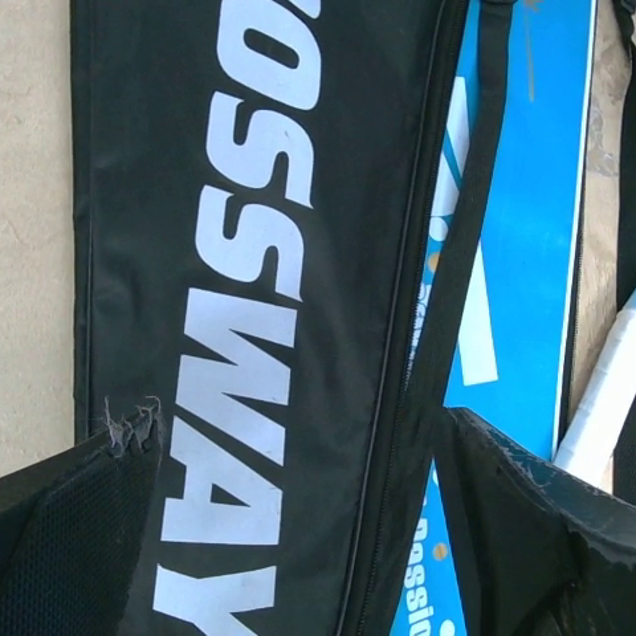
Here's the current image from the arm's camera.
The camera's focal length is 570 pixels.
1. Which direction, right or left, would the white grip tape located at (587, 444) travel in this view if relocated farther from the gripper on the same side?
right
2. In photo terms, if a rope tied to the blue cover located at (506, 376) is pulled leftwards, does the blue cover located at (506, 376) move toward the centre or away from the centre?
toward the centre
